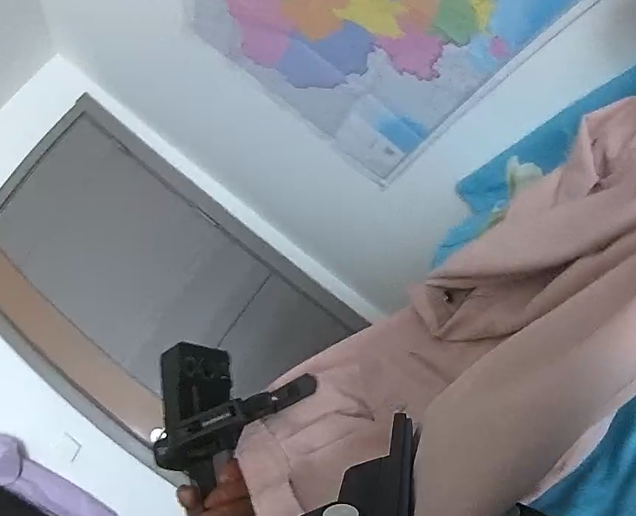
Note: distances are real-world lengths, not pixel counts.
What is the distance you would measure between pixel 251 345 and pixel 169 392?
4.281 ft

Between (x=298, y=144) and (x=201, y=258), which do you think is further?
(x=201, y=258)

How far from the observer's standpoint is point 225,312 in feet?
5.483

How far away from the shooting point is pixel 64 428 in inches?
62.07

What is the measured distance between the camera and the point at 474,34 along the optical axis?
1.891 ft

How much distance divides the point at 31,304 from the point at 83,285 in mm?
262

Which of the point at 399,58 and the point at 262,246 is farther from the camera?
the point at 262,246

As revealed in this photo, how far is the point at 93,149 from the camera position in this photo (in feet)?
5.465

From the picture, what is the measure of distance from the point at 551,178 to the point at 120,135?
1643 millimetres

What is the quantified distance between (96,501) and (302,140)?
1.619m

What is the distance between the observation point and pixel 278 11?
0.773 m

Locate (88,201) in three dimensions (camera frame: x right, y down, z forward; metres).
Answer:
(-0.921, -0.245, 1.642)

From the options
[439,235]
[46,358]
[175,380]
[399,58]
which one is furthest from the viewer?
[46,358]

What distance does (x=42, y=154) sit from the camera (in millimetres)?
1622

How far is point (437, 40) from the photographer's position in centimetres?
62.6

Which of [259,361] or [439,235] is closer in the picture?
[439,235]

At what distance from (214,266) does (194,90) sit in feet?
2.257

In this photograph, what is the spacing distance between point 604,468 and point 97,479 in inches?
76.24

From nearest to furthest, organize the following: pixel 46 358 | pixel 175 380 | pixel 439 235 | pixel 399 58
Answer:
pixel 175 380, pixel 399 58, pixel 439 235, pixel 46 358

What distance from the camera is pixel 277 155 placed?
49.23 inches

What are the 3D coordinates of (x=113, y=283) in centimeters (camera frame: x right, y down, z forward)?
(-79.0, 7.3, 162.1)

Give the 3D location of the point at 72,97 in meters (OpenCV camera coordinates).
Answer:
(-1.076, -0.703, 1.660)

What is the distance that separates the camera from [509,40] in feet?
1.788
